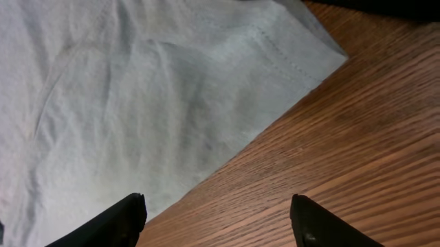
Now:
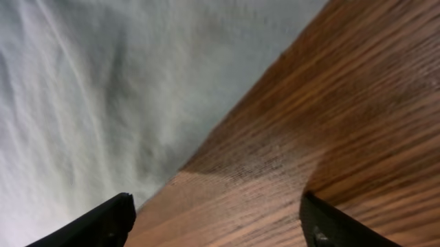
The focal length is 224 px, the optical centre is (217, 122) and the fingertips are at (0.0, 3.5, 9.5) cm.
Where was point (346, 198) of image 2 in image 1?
[346, 187]
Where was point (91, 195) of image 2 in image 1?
[150, 178]
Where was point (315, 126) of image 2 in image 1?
[328, 136]
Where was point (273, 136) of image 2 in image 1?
[299, 142]
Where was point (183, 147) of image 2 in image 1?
[236, 145]
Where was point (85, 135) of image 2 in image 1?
[160, 132]
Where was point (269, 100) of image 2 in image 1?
[299, 117]
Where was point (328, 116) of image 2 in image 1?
[337, 130]
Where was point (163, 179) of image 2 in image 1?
[215, 168]
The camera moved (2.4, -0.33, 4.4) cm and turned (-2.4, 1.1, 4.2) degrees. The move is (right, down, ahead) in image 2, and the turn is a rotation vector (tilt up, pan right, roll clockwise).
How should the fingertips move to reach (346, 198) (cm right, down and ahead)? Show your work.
Match in image 1: (346, 187)
Lens distortion: small
With the camera's turn undone = (346, 187) rotated by (2.4, -1.1, -4.2) degrees = (343, 167)
Shift in y = 167 - 198 = -31 px
Pixels from centre = 167 - 122 = 45 px
Depth = (focal length * move down - pixels from centre * move ahead) / shift = (224 * (-0.33) - 45 * 4.4) / (-31) = (-73.92 - 198) / (-31) = -271.92 / (-31) = 8.8 cm
Right of the camera = (x - centre x) * depth / focal length = (346 - 217) * 8.8 / 224 = 5.1 cm
Down from the camera = (y - centre y) * depth / focal length = (198 - 122) * 8.8 / 224 = 3.0 cm
Offset = (right, down, depth) - fingertips = (5.1, 3.0, 8.8) - (0.0, 3.5, 9.5) = (5.1, -0.5, -0.7) cm
If I closed now, would that point be between the fingertips? no
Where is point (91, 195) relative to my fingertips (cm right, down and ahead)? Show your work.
Match in image 1: (150, 178)
Lens distortion: small
With the camera's turn undone = (150, 178) rotated by (2.4, -1.1, -4.2) degrees = (150, 173)
Shift in x = 150 - 91 = 59 px
Pixels from centre = 150 - 217 = -67 px
Depth = (focal length * move right - pixels from centre * move ahead) / shift = (224 * 2.4 - (-67) * 4.4) / 59 = (537.6 - (-294.8)) / 59 = 832.4 / 59 = 14.1 cm
Right of the camera ~ -8.1 cm
Down from the camera ~ 4.7 cm
Offset = (right, down, depth) - fingertips = (-8.1, 4.7, 14.1) - (0.0, 3.5, 9.5) = (-8.1, 1.2, 4.6) cm
If I closed now, would that point be between the fingertips? no
